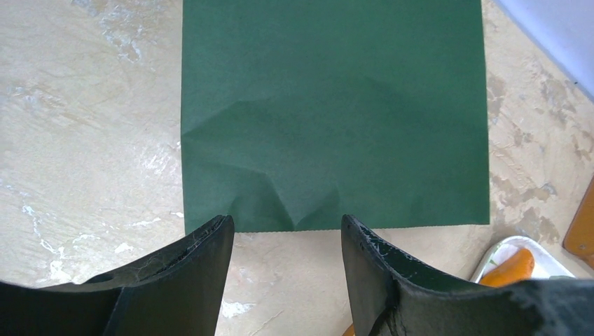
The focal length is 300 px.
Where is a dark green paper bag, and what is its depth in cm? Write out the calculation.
Location: (335, 99)
Edge pixels: (181, 115), (486, 115)
Span in pixels = 486 − 181 = 305 px
Actual span ≈ 23.3 cm
Distance from the camera = focal length × actual span / span in pixels = 300 × 23.3 / 305 = 22.9 cm
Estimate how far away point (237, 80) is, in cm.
20.3
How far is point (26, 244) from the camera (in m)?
0.233
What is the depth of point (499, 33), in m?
0.365
